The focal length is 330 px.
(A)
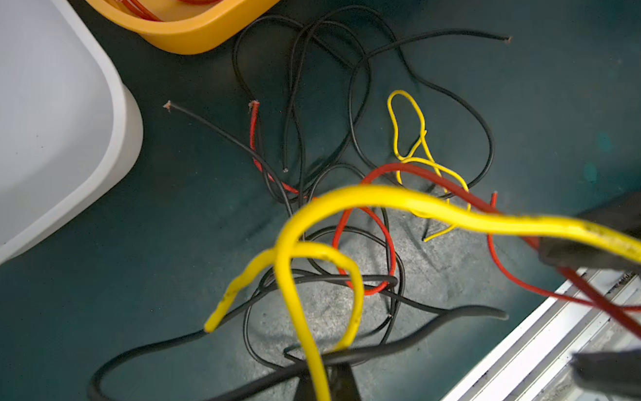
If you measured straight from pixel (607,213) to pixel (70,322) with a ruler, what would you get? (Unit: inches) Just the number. 11.4
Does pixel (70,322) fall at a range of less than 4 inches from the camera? No.
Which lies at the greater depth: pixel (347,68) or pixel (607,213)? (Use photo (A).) pixel (347,68)
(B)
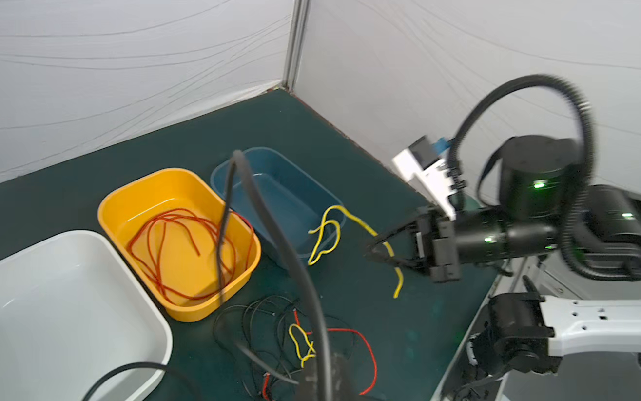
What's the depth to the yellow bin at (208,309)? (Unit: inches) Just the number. 18.2
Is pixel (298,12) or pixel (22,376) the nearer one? pixel (22,376)
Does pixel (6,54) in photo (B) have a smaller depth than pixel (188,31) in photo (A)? No.
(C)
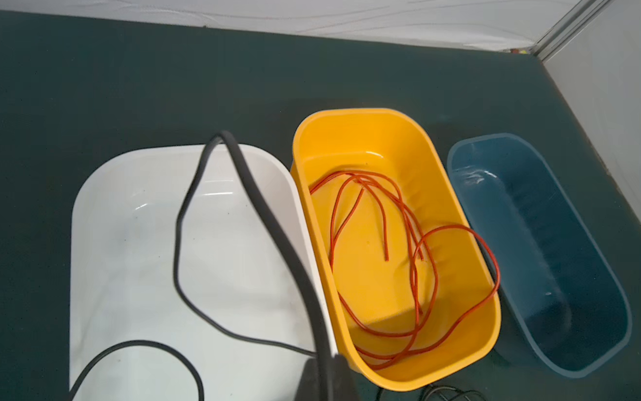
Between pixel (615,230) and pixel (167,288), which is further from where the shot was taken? pixel (615,230)
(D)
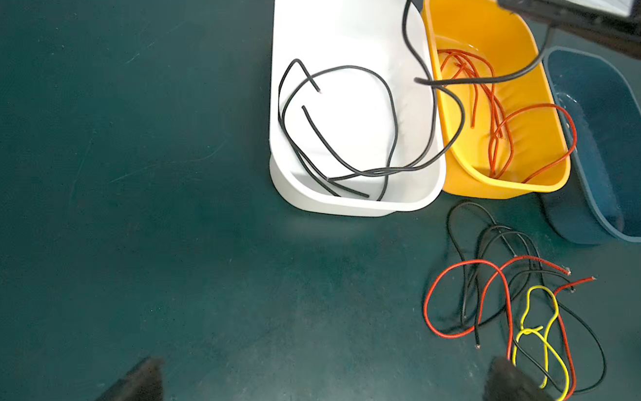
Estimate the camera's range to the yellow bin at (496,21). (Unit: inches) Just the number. 16.7
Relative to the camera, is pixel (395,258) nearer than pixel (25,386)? No.
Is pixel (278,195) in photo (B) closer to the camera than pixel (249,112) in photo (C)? No.
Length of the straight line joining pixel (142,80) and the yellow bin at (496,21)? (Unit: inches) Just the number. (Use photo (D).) 17.1
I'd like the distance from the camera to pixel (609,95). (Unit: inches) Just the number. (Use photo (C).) 23.4
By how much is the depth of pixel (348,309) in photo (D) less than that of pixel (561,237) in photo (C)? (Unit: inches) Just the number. 4.2
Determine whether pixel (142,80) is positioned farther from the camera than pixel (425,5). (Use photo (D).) No.
